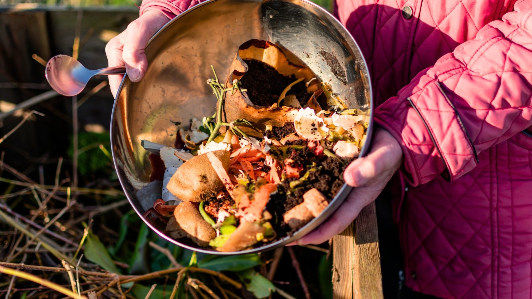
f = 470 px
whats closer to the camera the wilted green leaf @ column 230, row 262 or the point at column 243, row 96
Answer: The point at column 243, row 96.
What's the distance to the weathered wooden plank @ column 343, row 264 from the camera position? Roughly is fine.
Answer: 446mm.
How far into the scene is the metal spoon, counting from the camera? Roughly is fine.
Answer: 452mm.
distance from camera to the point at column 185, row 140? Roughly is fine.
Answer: 493mm.
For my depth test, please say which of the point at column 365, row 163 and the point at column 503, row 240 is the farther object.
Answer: The point at column 503, row 240.
